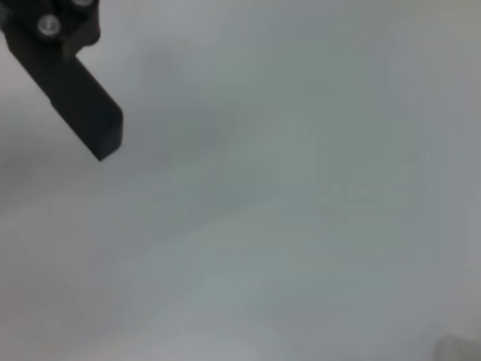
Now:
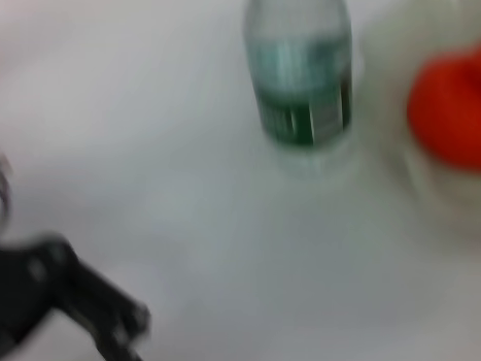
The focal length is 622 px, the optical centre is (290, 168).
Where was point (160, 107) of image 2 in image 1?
out of view
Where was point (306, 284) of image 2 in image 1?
[319, 21]
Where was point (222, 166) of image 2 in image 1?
out of view
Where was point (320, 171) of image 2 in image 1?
out of view
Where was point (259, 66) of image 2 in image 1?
out of view
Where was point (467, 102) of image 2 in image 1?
out of view
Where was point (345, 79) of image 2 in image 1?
out of view
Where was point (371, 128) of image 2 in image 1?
out of view
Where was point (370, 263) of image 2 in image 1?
out of view
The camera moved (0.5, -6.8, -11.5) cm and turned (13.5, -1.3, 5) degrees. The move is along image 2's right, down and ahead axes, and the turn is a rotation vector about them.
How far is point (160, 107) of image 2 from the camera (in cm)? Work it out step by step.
Same point in image 1: out of view, so can't triangulate
Depth ≈ 46.1 cm
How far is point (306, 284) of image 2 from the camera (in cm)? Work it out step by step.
Same point in image 1: (319, 21)
Lens distortion: small
Without the rotation = (319, 21) rotated by (-13.5, 1.3, -5) degrees = (326, 167)
Shift in y = 167 − 284 = -117 px
Pixels from centre = 167 − 168 = -1 px
Depth = (focal length × move down − pixels from centre × move ahead) ÷ shift = (622 × (-6.8) − (-1) × (-11.5)) ÷ (-117) = (-4229.6 − 11.5) ÷ (-117) = -4241.1 ÷ (-117) = 36.2 cm
